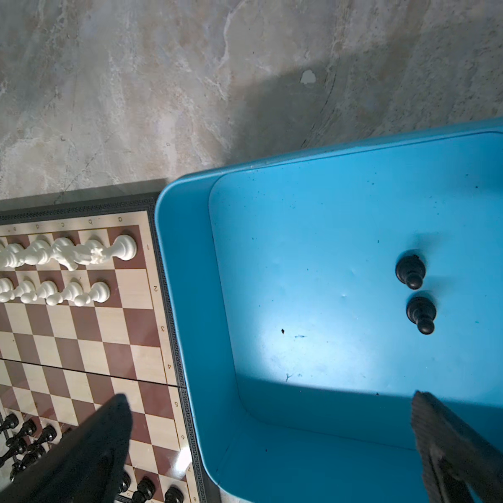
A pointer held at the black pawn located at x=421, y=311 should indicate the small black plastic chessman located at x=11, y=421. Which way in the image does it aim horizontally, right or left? Left
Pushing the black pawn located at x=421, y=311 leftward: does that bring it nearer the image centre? Yes
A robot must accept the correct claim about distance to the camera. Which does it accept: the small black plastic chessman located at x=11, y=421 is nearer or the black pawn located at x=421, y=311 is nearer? The black pawn is nearer
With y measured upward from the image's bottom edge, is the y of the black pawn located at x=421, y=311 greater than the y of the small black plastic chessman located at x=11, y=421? Yes
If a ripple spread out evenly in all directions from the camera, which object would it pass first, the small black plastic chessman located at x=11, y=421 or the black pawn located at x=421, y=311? The black pawn
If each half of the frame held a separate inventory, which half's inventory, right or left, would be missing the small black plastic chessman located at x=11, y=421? Right
